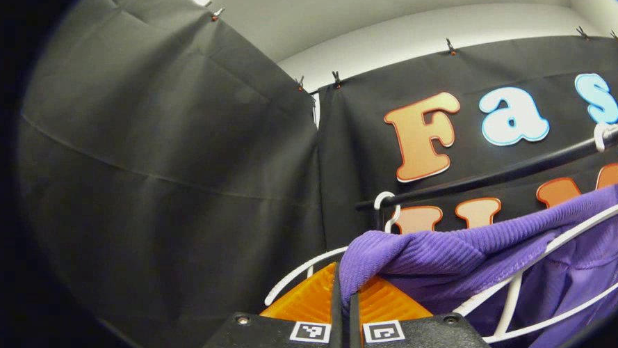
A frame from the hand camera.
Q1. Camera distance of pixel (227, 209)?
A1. About 0.545 m

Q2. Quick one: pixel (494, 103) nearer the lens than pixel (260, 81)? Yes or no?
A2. Yes

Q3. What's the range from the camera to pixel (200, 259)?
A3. About 0.439 m

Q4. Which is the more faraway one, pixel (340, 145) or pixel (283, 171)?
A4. Pixel (340, 145)

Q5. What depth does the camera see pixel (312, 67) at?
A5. About 2.124 m

